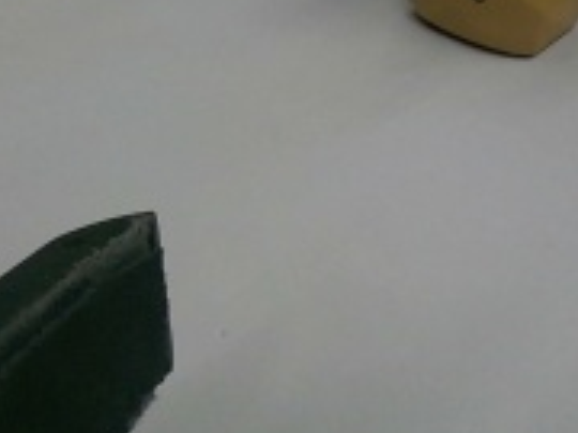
**Question:** the depth at pixel (x=65, y=219)?
(A) 47.1 cm
(B) 12.6 cm
(C) 91.1 cm
(D) 24.4 cm
**Answer:** D

**Question:** the depth at pixel (x=219, y=254)?
(A) 43.5 cm
(B) 22.6 cm
**Answer:** B

**Question:** the depth at pixel (x=101, y=11)?
(A) 22.4 cm
(B) 35.1 cm
**Answer:** B

**Question:** the depth at pixel (x=197, y=8)?
(A) 18.6 cm
(B) 34.8 cm
**Answer:** B

**Question:** the depth at pixel (x=264, y=261)?
(A) 22.2 cm
(B) 13.0 cm
**Answer:** A

**Question:** the depth at pixel (x=165, y=11)?
(A) 13.4 cm
(B) 56.1 cm
(C) 21.6 cm
(D) 34.8 cm
**Answer:** D

